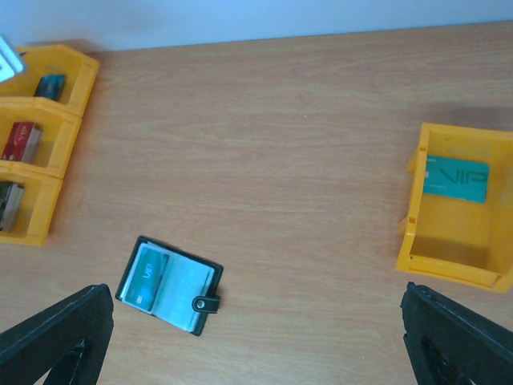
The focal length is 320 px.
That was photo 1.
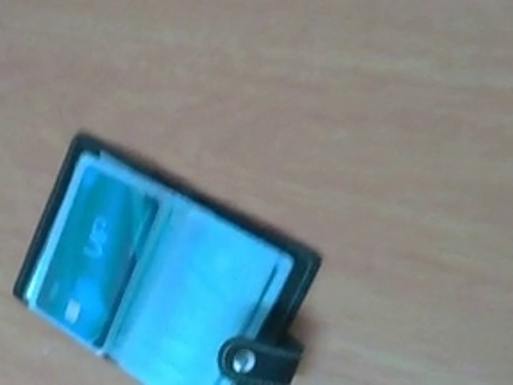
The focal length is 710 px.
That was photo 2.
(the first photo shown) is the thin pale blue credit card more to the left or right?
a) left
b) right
b) right
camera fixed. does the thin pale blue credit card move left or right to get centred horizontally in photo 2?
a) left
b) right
b) right
